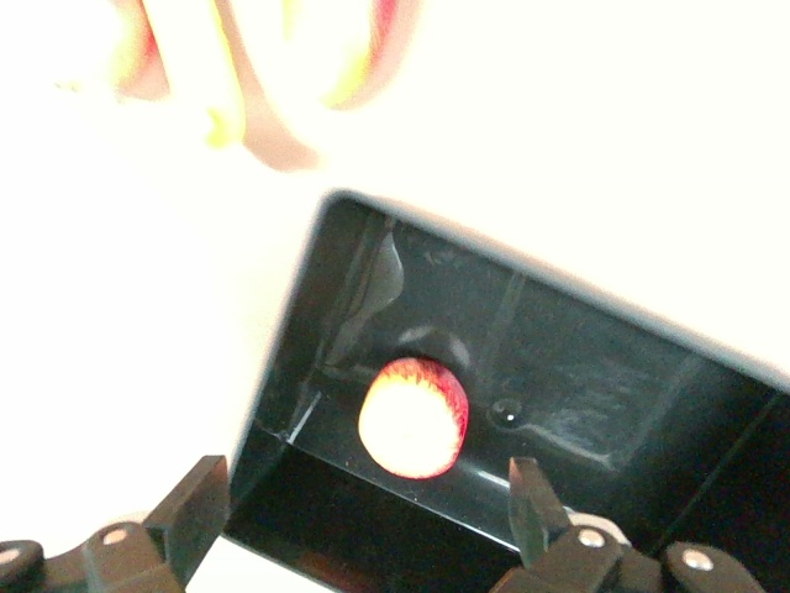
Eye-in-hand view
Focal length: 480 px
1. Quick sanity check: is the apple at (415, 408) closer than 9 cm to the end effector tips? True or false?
false
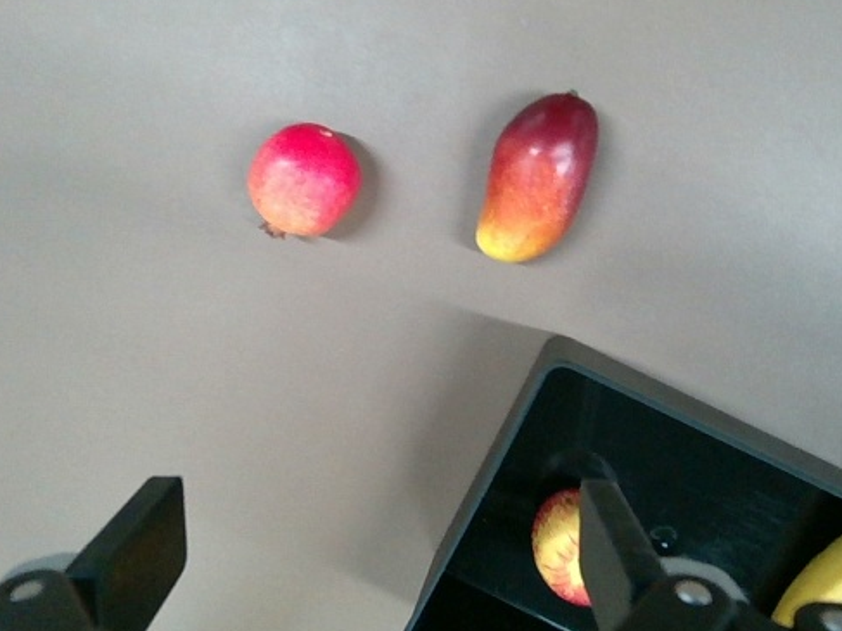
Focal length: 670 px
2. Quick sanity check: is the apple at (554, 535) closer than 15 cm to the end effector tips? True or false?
false
